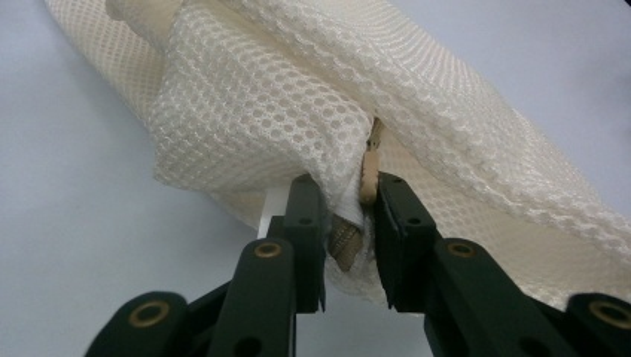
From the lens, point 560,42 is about 34.6 centimeters away.
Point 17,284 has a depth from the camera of 14.7 centimeters.
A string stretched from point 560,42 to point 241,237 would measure 39.1 centimeters.
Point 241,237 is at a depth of 18.1 centimeters.
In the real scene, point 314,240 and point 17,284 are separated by 15.7 centimeters, point to point.
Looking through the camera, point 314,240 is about 7.5 centimeters away.
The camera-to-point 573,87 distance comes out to 32.2 centimeters.
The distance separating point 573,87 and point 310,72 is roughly 35.1 centimeters.
